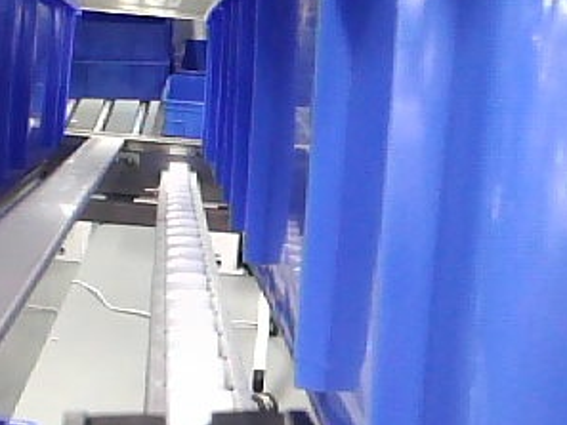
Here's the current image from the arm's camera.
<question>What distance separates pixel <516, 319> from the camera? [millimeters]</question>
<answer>Roughly 181 mm from the viewpoint.</answer>
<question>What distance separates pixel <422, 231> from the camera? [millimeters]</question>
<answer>Roughly 198 mm from the viewpoint.</answer>
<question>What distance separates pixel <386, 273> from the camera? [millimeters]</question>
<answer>Roughly 199 mm from the viewpoint.</answer>
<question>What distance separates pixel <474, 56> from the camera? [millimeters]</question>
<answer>Roughly 183 mm from the viewpoint.</answer>
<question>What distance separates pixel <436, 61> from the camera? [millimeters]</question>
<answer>Roughly 191 mm from the viewpoint.</answer>
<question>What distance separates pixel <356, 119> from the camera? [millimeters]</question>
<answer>Roughly 245 mm from the viewpoint.</answer>
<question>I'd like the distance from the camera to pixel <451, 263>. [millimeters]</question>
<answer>About 194 mm.</answer>
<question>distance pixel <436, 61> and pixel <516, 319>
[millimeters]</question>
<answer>roughly 52 mm</answer>
